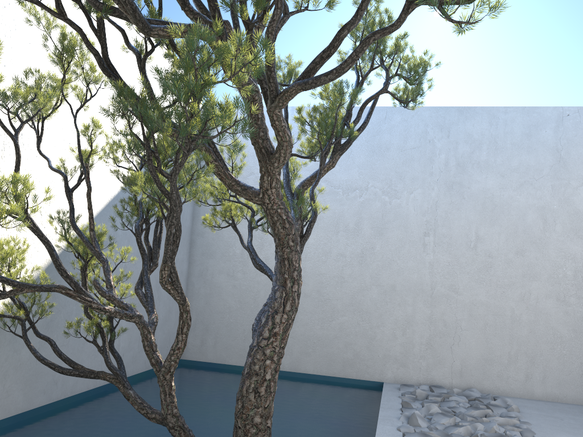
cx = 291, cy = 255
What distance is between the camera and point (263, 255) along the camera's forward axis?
17.3 ft

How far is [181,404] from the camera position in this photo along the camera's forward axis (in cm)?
377

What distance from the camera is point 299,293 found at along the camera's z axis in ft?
7.36

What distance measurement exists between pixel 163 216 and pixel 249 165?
350 centimetres

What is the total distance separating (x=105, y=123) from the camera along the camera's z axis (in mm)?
3787

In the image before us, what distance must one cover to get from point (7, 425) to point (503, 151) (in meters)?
4.61

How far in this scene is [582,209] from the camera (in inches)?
183

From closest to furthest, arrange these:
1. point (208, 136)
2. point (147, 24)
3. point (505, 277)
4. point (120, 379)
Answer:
point (208, 136), point (147, 24), point (120, 379), point (505, 277)

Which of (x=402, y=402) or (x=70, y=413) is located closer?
(x=70, y=413)

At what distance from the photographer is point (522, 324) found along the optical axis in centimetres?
471

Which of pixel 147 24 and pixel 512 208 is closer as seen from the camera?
pixel 147 24

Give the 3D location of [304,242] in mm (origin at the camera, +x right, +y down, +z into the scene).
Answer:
(64, -59, 2402)

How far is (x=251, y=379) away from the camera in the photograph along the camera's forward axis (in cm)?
210

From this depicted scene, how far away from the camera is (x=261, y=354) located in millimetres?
2113

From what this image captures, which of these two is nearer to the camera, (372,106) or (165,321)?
(372,106)

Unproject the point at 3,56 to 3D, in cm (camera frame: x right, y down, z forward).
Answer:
(-160, -111, 281)

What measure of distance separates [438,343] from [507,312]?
71 cm

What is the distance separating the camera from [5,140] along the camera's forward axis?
2857 mm

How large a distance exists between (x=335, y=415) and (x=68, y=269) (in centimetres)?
219

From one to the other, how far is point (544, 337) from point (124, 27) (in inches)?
178

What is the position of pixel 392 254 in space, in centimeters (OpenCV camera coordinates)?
(100, 0, 499)

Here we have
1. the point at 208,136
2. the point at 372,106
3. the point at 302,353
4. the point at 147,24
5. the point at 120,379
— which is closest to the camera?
the point at 208,136

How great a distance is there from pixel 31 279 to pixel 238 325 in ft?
9.13
